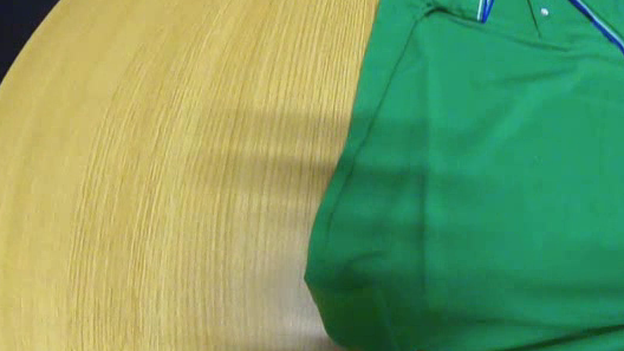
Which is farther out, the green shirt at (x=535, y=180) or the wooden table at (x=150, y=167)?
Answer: Of the green shirt at (x=535, y=180) and the wooden table at (x=150, y=167), the one sitting further away is the wooden table.
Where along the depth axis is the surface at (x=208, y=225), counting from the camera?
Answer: In this image, the depth of the surface at (x=208, y=225) is roughly 23.4 cm.
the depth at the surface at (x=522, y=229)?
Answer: The distance from the camera to the surface at (x=522, y=229) comes out to 21.2 cm.
